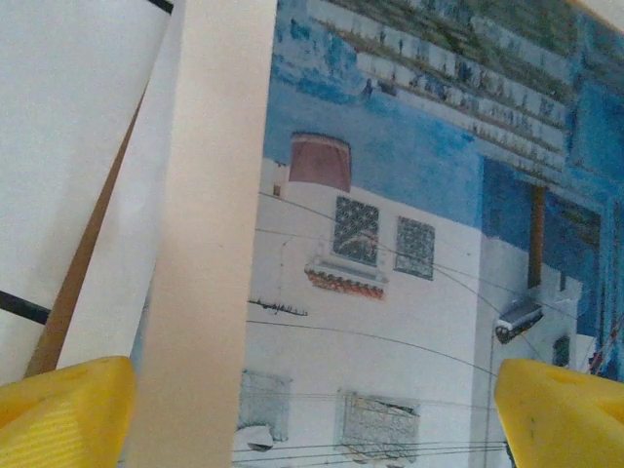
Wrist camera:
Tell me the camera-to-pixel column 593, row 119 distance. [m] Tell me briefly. Depth: 0.190 m.
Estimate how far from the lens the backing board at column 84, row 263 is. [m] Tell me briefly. About 0.104 m.
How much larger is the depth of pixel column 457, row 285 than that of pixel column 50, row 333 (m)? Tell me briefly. About 0.048 m further away.
